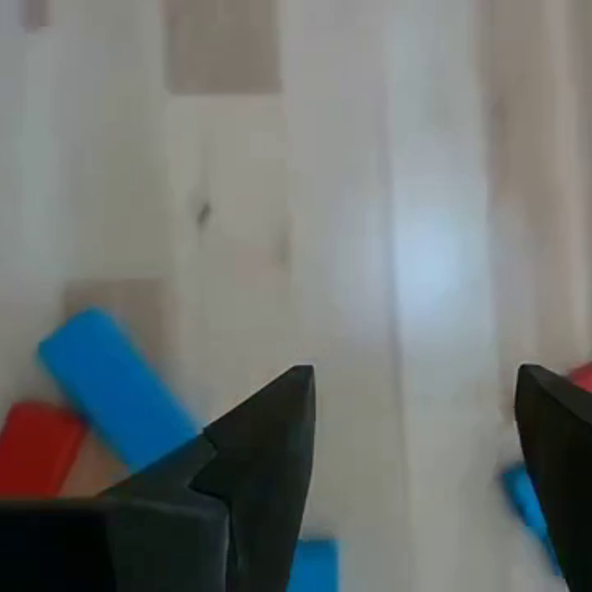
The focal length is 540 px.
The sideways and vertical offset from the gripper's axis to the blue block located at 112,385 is 10.2 cm to the left and 4.2 cm down.
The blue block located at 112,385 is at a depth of 19.2 cm.
